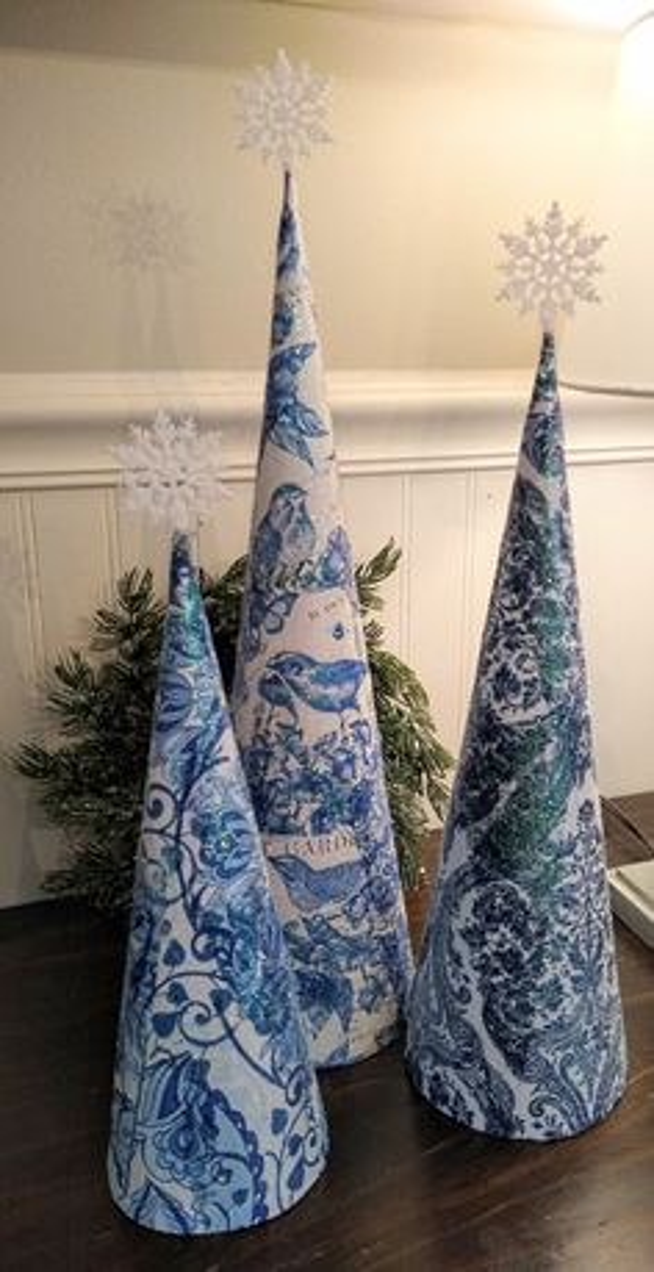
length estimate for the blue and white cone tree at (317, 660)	563 mm
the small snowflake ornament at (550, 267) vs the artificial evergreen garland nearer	the small snowflake ornament
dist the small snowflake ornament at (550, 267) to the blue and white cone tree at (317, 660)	248 mm
